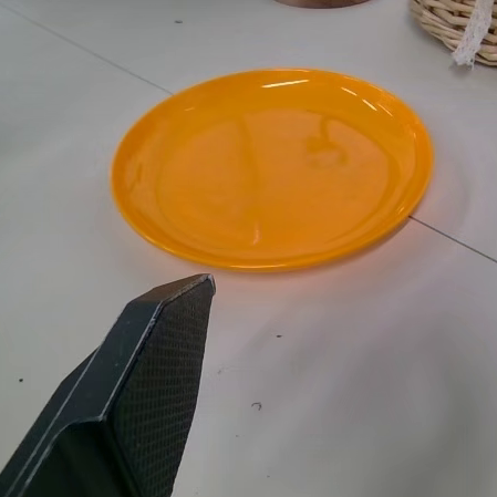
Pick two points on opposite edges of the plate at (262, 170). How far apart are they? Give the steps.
Actual size ≈ 19.8 cm
Endpoints: (111, 170), (432, 170)
Apparent size = 432 - 111 = 321 px
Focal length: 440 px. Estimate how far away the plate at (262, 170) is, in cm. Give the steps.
Depth = focal length · actual size / apparent size = 440 · 19.8 / 321 = 27.1 cm
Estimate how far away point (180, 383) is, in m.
0.079
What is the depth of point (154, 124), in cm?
30.9
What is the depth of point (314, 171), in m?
0.282
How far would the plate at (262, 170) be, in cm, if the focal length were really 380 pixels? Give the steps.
Depth = focal length · actual size / apparent size = 380 · 19.8 / 321 = 23.4 cm
